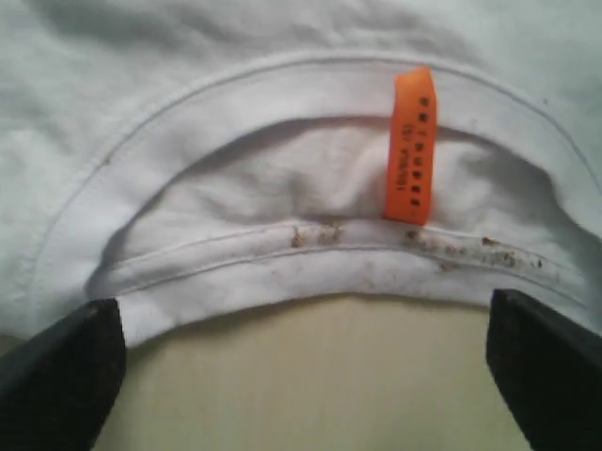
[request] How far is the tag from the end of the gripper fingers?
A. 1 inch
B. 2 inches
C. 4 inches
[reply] B
